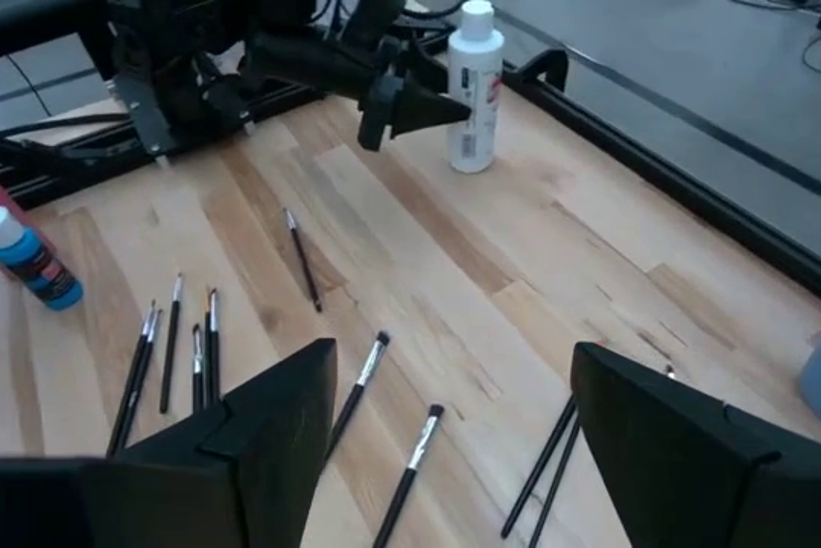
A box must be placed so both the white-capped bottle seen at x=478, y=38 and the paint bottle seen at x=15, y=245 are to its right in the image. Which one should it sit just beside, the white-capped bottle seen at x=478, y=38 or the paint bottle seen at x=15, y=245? the paint bottle
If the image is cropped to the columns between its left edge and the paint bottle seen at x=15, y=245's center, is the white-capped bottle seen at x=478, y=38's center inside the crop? no
